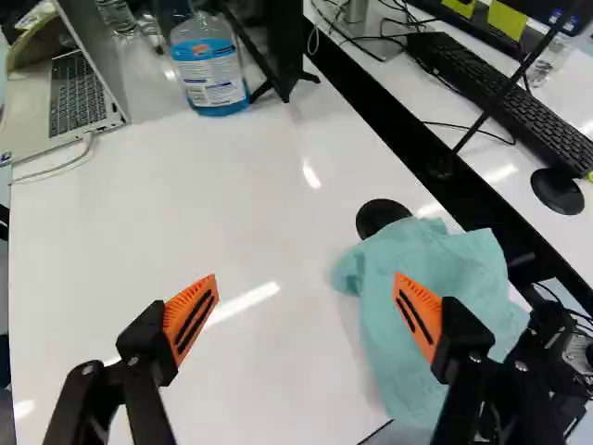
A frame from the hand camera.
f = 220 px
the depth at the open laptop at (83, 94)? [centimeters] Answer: Approximately 41 centimeters.
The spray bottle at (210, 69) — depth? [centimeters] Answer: The camera is 34 centimeters from the spray bottle at (210, 69).
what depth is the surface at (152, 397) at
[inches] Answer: I'd say 4 inches.
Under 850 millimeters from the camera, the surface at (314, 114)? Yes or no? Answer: Yes
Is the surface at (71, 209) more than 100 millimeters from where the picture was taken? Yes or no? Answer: Yes
